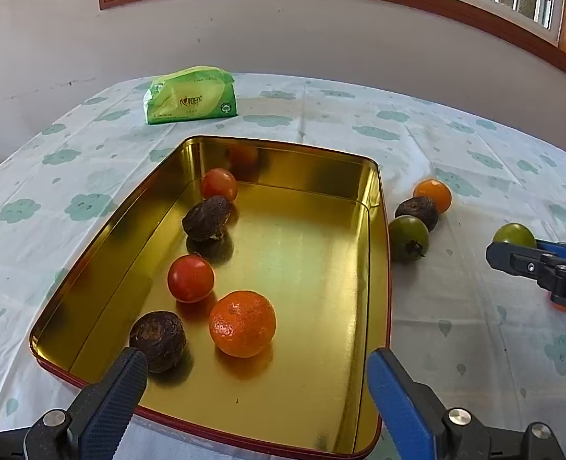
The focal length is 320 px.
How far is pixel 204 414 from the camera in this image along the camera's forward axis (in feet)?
0.486

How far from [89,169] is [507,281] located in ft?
1.528

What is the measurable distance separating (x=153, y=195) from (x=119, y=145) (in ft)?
0.658

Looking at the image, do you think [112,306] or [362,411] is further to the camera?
[112,306]

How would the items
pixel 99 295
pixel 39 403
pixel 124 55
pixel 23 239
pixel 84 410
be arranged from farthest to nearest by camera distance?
pixel 124 55, pixel 23 239, pixel 99 295, pixel 39 403, pixel 84 410

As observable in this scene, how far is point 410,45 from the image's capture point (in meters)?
0.734

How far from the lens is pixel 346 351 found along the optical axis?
0.186 meters

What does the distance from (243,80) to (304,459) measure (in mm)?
656

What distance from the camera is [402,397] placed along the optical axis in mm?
79

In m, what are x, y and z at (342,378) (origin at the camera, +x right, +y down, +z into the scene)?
(0.037, 0.086, 0.172)

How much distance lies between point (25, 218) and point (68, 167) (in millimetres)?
103

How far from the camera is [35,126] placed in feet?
3.290

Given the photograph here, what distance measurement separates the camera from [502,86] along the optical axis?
737mm

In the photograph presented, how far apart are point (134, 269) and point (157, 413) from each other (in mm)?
139

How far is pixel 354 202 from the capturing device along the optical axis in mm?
300

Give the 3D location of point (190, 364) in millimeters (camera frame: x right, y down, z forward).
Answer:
(-54, 78, 171)

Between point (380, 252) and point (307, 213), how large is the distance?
3.85 inches

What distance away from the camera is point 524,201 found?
35.6 centimetres

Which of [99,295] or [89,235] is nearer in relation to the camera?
[99,295]

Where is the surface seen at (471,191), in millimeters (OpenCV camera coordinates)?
(234, -53, 349)

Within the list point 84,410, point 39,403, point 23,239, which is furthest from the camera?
point 23,239

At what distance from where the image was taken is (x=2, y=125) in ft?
3.261

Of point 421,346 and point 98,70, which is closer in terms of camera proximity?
point 421,346
